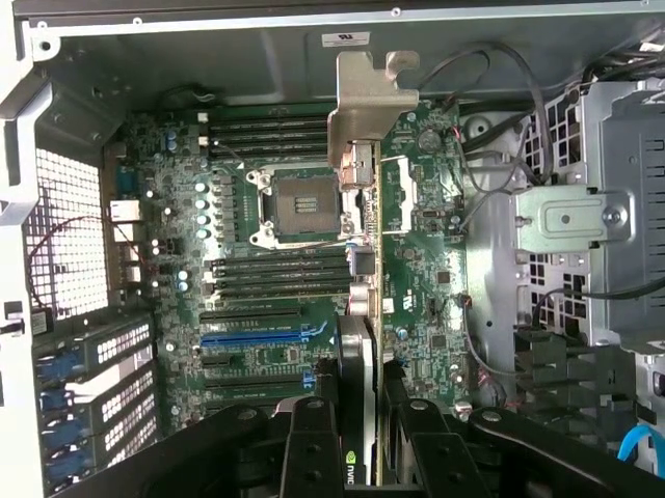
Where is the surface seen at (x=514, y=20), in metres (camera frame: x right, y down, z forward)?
(0.105, -0.135, 0.232)

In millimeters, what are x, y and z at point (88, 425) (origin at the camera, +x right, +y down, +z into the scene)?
(-156, 111, 260)

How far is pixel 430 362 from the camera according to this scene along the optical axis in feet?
1.229

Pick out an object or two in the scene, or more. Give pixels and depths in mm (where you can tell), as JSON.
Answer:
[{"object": "bent silver metal bracket", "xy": [367, 113]}, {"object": "motherboard", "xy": [435, 206], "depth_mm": 369}, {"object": "empty square CPU socket", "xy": [296, 202], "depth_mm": 365}]

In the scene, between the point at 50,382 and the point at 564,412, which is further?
the point at 564,412

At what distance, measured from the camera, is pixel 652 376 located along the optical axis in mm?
294

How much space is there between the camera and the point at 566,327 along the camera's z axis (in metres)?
0.332

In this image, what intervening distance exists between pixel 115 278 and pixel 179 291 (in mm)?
53

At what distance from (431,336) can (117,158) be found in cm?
31.6

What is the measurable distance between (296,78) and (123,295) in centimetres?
22.8

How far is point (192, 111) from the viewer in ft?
1.187

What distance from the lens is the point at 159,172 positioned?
363 millimetres

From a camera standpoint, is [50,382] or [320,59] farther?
[320,59]

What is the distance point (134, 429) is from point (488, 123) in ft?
1.335

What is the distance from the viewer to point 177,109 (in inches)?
14.16

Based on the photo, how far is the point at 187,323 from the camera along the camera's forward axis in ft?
1.207

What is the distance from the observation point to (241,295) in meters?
0.365

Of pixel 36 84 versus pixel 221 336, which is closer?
pixel 36 84
